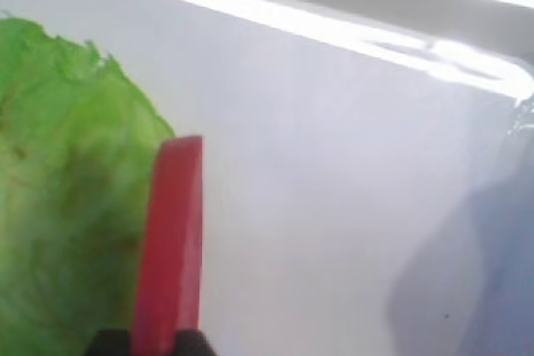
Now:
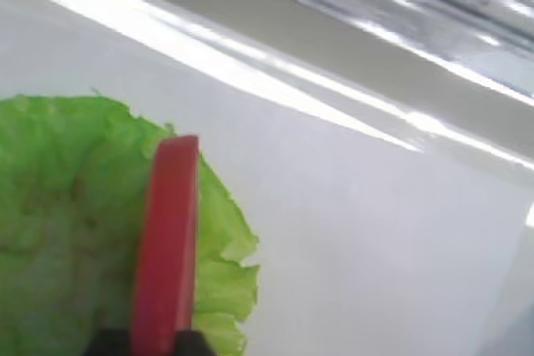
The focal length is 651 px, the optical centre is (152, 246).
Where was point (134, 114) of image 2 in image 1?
[50, 33]
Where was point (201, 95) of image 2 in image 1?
[123, 9]
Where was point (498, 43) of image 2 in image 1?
out of view
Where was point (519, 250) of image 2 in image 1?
[476, 142]
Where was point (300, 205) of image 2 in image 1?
[239, 115]
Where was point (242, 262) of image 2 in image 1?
hidden
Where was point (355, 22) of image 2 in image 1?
out of view
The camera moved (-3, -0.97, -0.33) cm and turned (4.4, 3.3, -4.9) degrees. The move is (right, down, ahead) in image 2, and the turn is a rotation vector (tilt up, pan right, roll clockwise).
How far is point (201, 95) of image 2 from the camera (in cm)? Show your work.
Match in image 1: (123, 9)
Lens distortion: small
With the camera's turn undone = (123, 9) rotated by (-4.4, -3.3, 4.9) degrees = (104, 60)
Disparity in x = 104 − 201 = -97 px
Pixels from centre = 104 − 152 = -48 px
Depth = (focal length × move right − pixels from centre × move ahead) / disparity = (651 × (-3) − (-48) × (-0.33)) / (-97) = (-1953 − 15.84) / (-97) = -1968.84 / (-97) = 20.3 cm
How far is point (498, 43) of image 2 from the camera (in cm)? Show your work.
Match in image 1: out of view, so can't triangulate
Depth ≈ 19.6 cm
